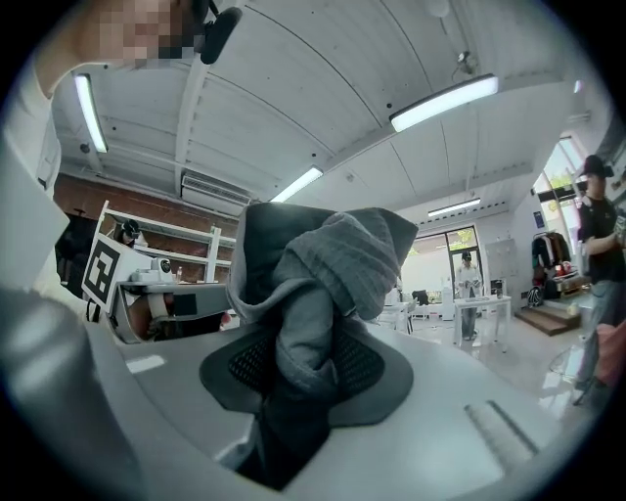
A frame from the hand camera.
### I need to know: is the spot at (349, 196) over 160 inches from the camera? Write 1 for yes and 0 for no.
0

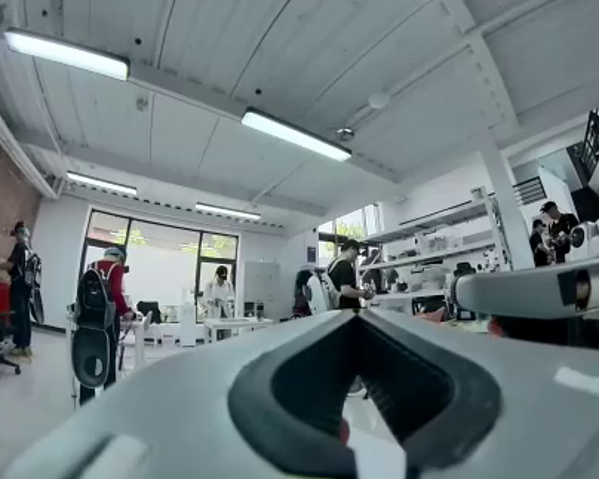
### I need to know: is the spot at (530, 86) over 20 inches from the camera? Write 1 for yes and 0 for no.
1

